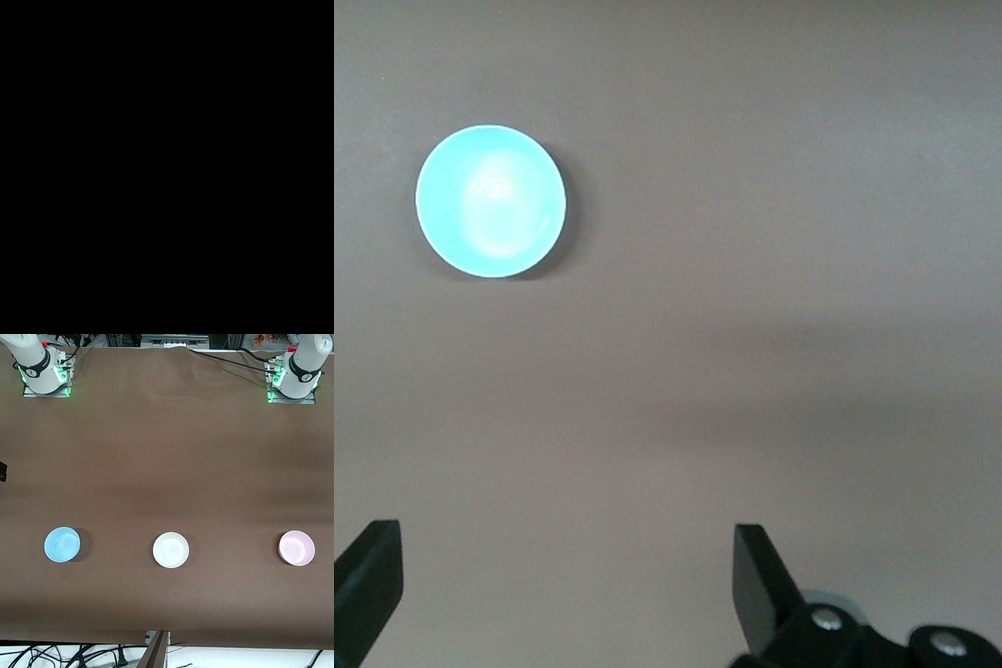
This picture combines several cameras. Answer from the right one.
Operator: how far is the blue bowl @ (490, 202) off the gripper centerline, left or right in m? Use signs: + is right.
Robot: -0.090
Operator: How far off is the blue bowl @ (490, 202) from whoever took this picture in m?
Robot: 0.488
Operator: To center the gripper's aim on the blue bowl @ (490, 202), which vertical direction in the camera picture?
Robot: up
